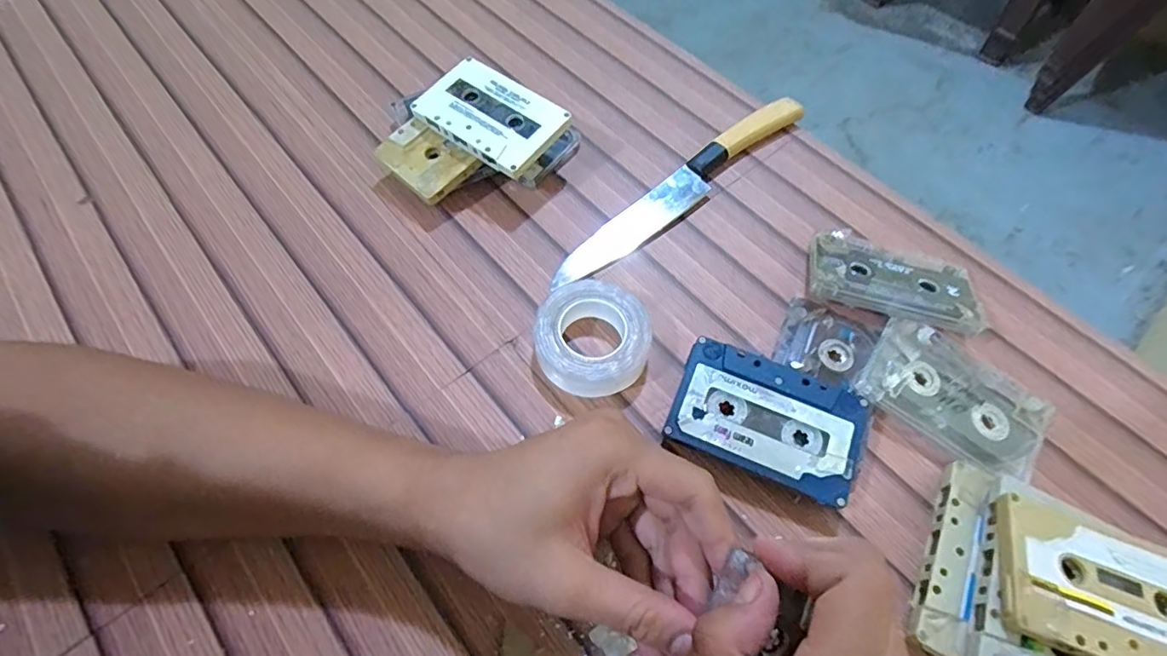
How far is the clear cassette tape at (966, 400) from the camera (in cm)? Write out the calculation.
Edges: (874, 347), (1037, 457)
True size parallel to the image plane ≈ 11.5 cm
Size in the image = √((1037 − 874)² + (457 − 347)²) = 197 px
Focal length ≈ 550 px
Distance from the camera = focal length × true size / size in the image = 550 × 11.5 / 197 = 32.1 cm
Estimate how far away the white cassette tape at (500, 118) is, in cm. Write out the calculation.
Edges: (422, 92), (553, 165)
True size parallel to the image plane ≈ 10.7 cm
Size in the image = √((553 − 422)² + (165 − 92)²) = 150 px
Distance from the camera = focal length × true size / size in the image = 550 × 10.7 / 150 = 39.2 cm
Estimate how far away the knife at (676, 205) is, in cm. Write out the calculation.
Edges: (552, 291), (795, 101)
True size parallel to the image plane ≈ 22.8 cm
Size in the image = √((795 − 552)² + (291 − 101)²) = 308 px
Distance from the camera = focal length × true size / size in the image = 550 × 22.8 / 308 = 40.7 cm
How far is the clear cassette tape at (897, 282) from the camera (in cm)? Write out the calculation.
Edges: (806, 267), (983, 308)
True size parallel to the image plane ≈ 11.7 cm
Size in the image = √((983 − 806)² + (308 − 267)²) = 182 px
Distance from the camera = focal length × true size / size in the image = 550 × 11.7 / 182 = 35.4 cm
